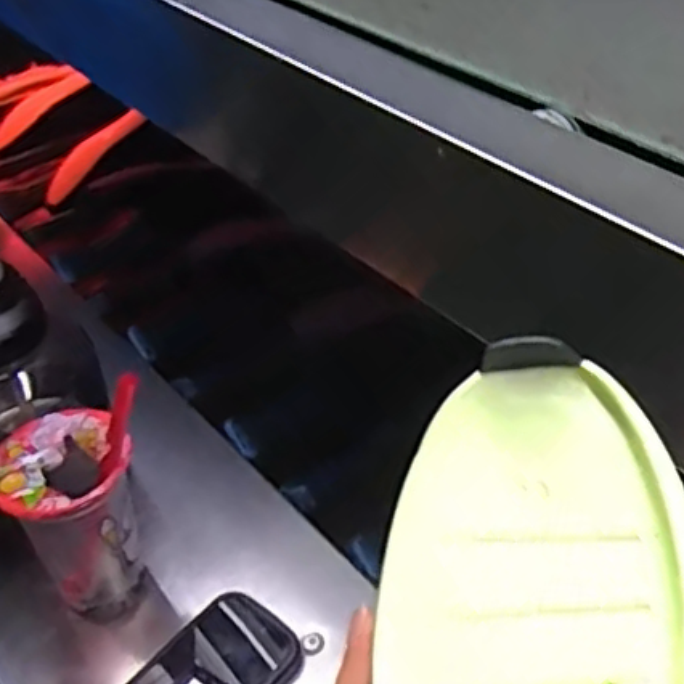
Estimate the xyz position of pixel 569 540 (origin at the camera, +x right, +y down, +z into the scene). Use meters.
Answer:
(0.069, 0.060, 0.273)

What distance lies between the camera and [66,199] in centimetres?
124.1

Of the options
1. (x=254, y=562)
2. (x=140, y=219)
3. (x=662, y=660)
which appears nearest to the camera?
(x=662, y=660)

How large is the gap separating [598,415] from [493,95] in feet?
0.602

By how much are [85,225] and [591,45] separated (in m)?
0.867

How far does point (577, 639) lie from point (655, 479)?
5.3cm

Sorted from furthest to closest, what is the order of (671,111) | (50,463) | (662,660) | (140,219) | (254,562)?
(140,219)
(254,562)
(50,463)
(671,111)
(662,660)

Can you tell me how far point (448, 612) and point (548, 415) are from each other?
0.067 metres

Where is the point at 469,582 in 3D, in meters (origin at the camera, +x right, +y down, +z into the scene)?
(0.040, 0.074, 0.281)

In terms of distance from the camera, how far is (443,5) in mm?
480

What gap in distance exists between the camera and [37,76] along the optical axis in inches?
54.21

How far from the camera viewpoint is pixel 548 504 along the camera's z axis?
27.7cm

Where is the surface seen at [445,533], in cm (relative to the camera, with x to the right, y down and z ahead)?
(3.3, 6.0, 28.5)

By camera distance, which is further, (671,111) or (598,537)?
(671,111)

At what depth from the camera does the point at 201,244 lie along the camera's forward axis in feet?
3.133

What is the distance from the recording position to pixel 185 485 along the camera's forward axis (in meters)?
0.816

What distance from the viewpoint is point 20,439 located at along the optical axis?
0.646 m

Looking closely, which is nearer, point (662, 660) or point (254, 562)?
point (662, 660)

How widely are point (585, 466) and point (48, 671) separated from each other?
54.1 cm

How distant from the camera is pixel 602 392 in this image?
269mm

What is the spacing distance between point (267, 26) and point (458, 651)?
1.085 ft

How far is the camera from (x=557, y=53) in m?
0.421

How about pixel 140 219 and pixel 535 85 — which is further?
pixel 140 219
